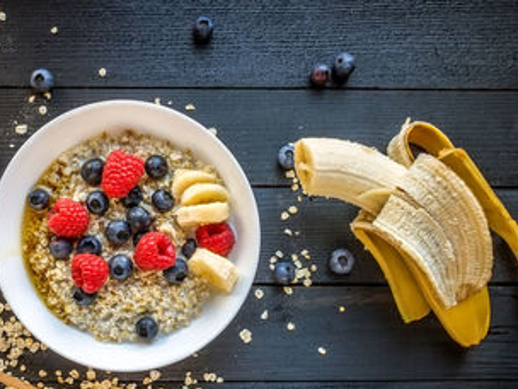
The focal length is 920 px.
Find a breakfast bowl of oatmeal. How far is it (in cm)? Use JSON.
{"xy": [123, 234], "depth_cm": 50.7}
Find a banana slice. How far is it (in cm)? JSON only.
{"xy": [201, 214], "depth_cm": 49.7}
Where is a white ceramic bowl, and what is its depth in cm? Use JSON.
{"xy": [34, 169], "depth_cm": 51.4}
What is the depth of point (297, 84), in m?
0.562
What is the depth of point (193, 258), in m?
0.503
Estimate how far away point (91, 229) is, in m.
0.517
